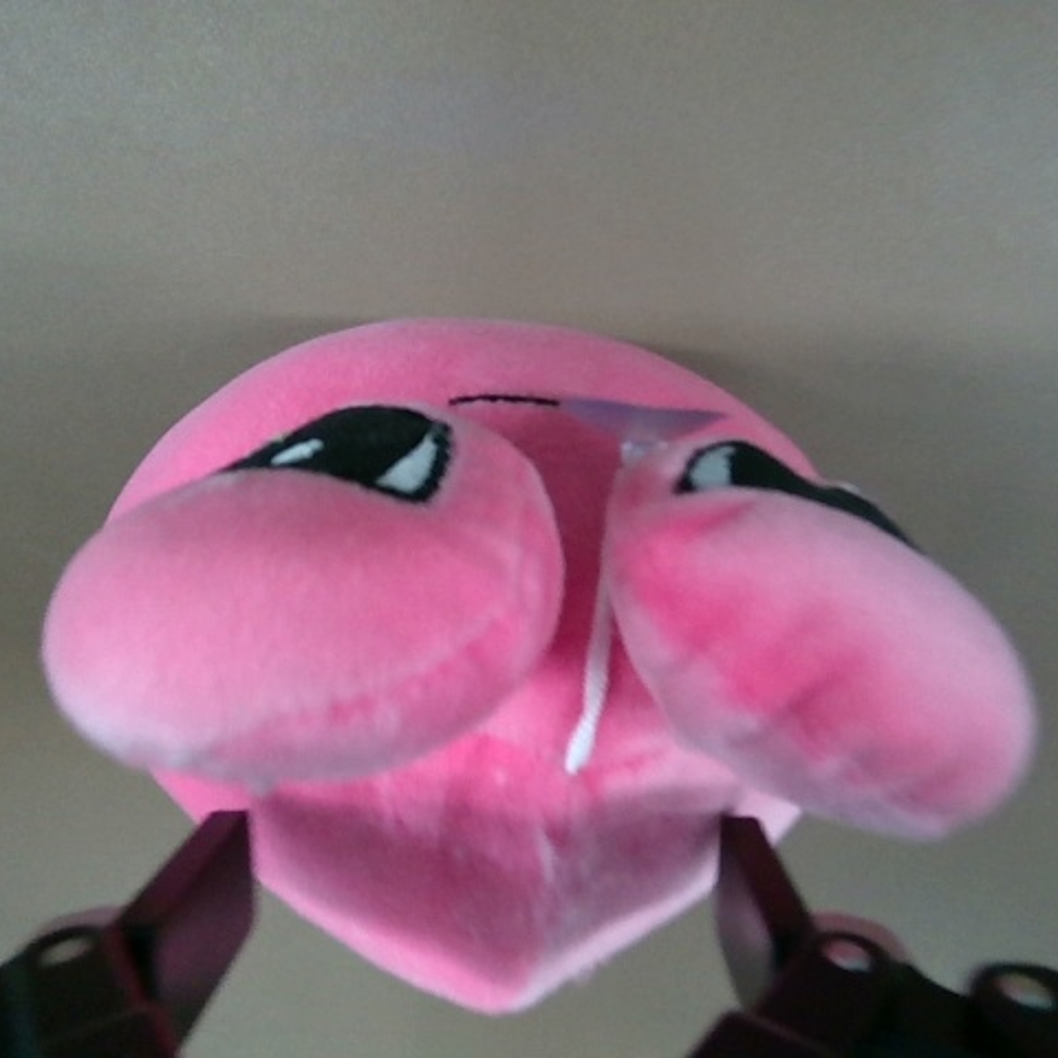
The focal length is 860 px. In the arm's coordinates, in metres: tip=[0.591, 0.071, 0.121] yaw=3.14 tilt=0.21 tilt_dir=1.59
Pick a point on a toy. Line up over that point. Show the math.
Toy: pixel (499, 662)
Spot straight below the gripper: (493, 842)
Error right in the image ≈ 0.006 m
Error up in the image ≈ 0.069 m
Image right, in the arm's axes = (cos(yaw), sin(yaw)) = (cos(3.14), sin(3.14)) = (-1.000, 0.002)
Image up, in the arm's axes = (-sin(yaw), cos(yaw)) = (-0.002, -1.000)
Move = error right · image right + error up · image up = 0.006 · (-1.000, 0.002) + 0.069 · (-0.002, -1.000) = (-0.006, -0.069) m
New position = tip + move = (0.591, 0.071) + (-0.006, -0.069) = (0.585, 0.002) m
Length of the move = √((-0.006)² + (-0.069)²) = 0.069 m
Lined up before the move (within 0.02 m)? 0.069 ≥ 0.02, so no
